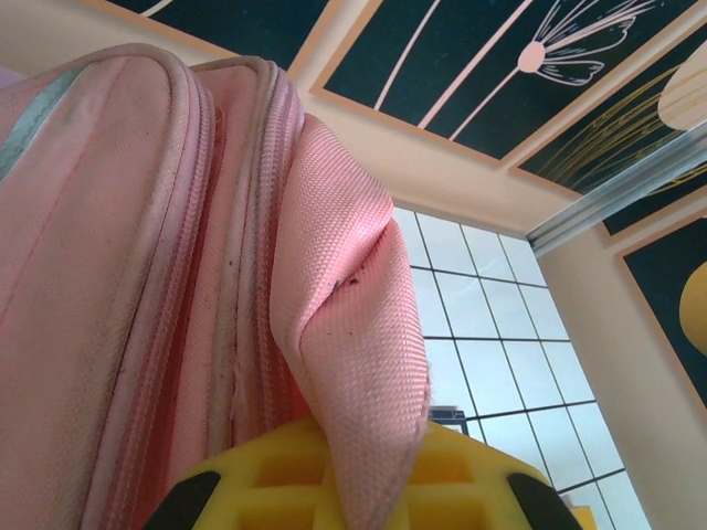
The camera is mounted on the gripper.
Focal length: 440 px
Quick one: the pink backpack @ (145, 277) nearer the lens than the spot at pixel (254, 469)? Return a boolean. false
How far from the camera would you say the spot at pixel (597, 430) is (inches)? I'd say 25.6 inches.
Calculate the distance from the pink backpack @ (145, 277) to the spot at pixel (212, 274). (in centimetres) Looks like 1.8 centimetres.
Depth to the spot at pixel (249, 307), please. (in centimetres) About 9.6 centimetres from the camera.
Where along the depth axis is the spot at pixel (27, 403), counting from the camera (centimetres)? Roughly 9.3 centimetres from the viewpoint.
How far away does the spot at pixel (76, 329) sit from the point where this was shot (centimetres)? About 10.0 centimetres from the camera.
